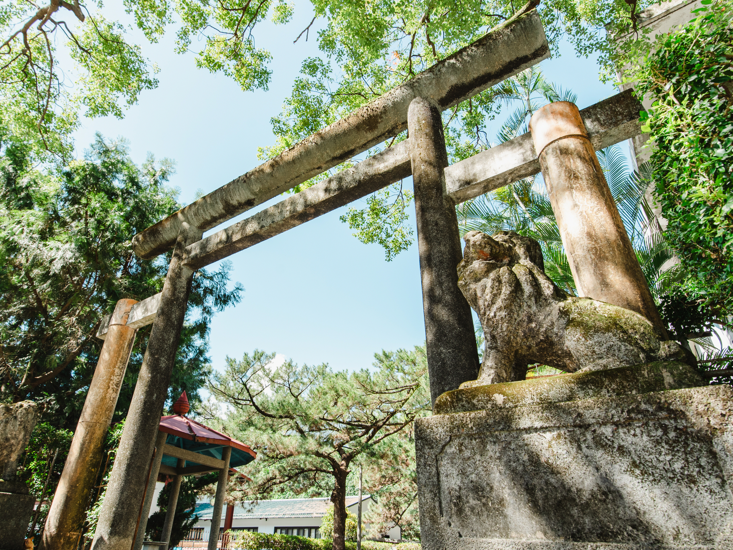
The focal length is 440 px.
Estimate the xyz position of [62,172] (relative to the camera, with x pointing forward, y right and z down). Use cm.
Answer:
(1007, -732, -246)

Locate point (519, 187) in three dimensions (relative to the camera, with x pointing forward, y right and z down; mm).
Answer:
(10074, 3270, -1897)

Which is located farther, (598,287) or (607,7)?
(607,7)

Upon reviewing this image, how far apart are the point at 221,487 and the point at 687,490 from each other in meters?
10.2

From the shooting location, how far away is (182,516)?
12482mm

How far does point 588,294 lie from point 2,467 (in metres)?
5.69

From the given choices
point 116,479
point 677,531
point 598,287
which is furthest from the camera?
point 116,479

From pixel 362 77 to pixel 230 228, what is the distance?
17.7ft

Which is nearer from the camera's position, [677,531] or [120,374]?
[677,531]

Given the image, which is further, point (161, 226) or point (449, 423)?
point (161, 226)

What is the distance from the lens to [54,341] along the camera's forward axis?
29.1 feet

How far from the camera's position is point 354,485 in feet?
126

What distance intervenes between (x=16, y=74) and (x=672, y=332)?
11.8 meters

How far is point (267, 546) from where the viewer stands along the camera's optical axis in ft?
61.4

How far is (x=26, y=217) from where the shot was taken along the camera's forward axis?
907cm

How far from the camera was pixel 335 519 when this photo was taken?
1526 centimetres

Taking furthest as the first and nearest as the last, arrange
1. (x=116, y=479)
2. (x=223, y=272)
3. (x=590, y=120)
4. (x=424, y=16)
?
(x=223, y=272) > (x=424, y=16) > (x=116, y=479) > (x=590, y=120)

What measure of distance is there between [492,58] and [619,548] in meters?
3.96

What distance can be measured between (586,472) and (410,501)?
2140cm

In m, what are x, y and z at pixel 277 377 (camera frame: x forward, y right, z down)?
(15.19, -3.17, 3.61)

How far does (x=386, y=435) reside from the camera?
1403cm

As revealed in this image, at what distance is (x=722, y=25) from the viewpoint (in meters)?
2.43

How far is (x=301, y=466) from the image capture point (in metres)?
14.2
